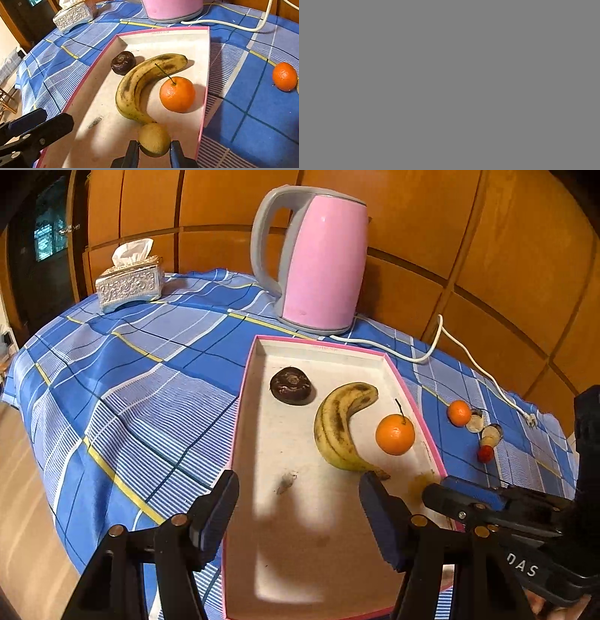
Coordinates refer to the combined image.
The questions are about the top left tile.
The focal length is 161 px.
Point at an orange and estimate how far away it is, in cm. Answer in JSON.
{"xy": [177, 94], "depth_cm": 16.8}
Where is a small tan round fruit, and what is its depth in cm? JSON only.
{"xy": [154, 139], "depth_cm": 11.5}
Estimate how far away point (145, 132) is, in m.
0.120
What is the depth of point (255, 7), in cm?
31.6
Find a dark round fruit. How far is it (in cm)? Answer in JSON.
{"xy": [123, 62], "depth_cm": 24.2}
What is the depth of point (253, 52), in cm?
21.4
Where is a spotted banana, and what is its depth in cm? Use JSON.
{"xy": [139, 87], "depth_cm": 21.1}
